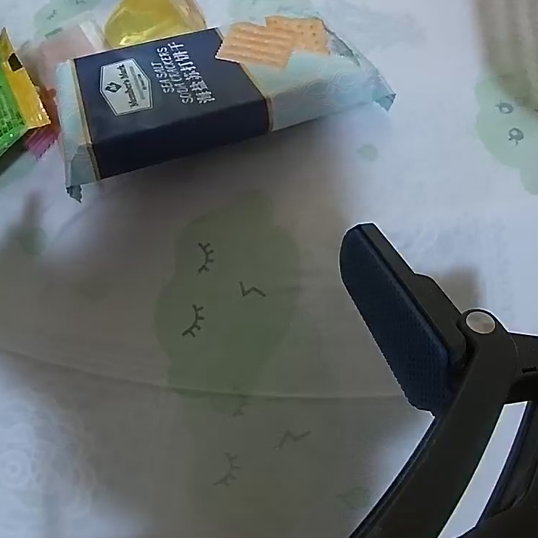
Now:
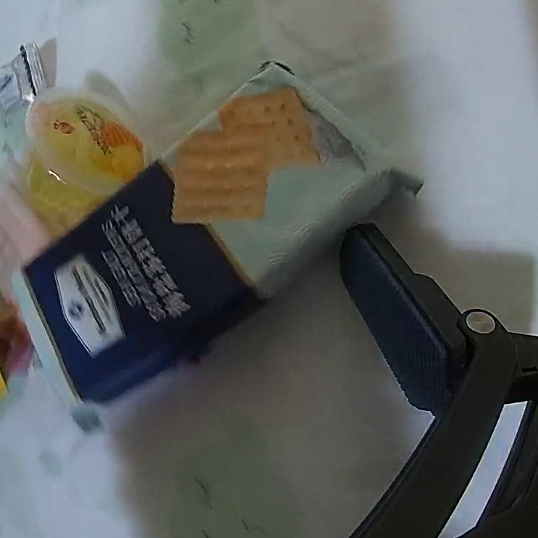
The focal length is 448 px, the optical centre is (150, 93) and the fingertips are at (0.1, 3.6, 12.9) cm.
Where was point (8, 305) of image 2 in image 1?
[47, 91]
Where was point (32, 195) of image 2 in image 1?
[102, 30]
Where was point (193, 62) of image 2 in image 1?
out of view
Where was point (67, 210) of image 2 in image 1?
[131, 37]
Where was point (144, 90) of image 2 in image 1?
out of view
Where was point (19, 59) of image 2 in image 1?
out of view
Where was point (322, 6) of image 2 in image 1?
out of view
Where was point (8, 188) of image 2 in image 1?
[78, 26]
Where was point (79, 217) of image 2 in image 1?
[139, 42]
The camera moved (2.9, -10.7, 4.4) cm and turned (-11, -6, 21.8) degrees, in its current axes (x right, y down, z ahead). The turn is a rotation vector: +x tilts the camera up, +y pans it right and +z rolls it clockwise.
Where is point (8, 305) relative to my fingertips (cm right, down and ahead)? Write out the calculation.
Match in image 1: (47, 91)
Lens distortion: too large to triangulate
Estimated depth ≈ 16.1 cm
Right of the camera ≈ -5.8 cm
Down from the camera ≈ 8.7 cm
Offset = (right, down, depth) − fingertips = (-5.8, 8.7, 16.1) − (0.1, 3.6, 12.9) = (-5.9, 5.1, 3.2) cm
Would closing now pinch that exact spot? no
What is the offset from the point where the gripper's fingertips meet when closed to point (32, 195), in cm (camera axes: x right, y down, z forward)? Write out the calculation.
Match in image 1: (102, 30)
Lens distortion: small
With the camera's turn undone = (102, 30) rotated by (11, 6, -21.8) degrees = (110, -44)
Disparity in y = -44 − 195 = -239 px
Pixels from centre = -44 − 93 = -137 px
Depth = (focal length × move down − pixels from centre × move ahead) ÷ disparity = (448 × (-10.7) − (-137) × 4.4) ÷ (-239) = (-4793.6 − (-602.8)) ÷ (-239) = -4190.8 ÷ (-239) = 17.5 cm
Right of the camera ≈ -4.8 cm
Down from the camera ≈ 4.2 cm
Offset = (right, down, depth) − fingertips = (-4.8, 4.2, 17.5) − (0.1, 3.6, 12.9) = (-4.9, 0.6, 4.6) cm
Would closing now pinch that exact spot? no
